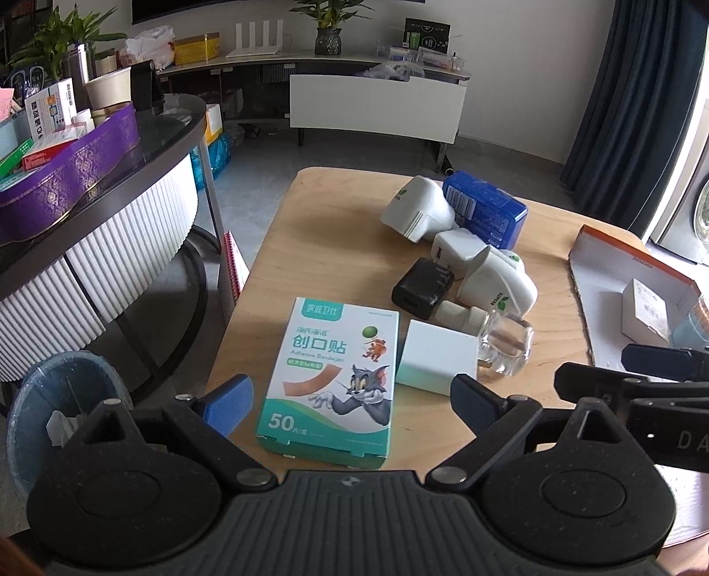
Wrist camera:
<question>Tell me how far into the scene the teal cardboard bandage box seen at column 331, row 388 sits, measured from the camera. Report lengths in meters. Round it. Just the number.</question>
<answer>0.18</answer>
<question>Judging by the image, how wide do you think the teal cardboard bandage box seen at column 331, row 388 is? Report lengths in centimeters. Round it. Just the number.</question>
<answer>7</answer>
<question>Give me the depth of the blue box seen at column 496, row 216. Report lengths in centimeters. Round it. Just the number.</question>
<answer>28</answer>
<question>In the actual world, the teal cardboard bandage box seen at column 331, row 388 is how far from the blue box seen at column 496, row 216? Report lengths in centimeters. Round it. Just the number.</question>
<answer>22</answer>
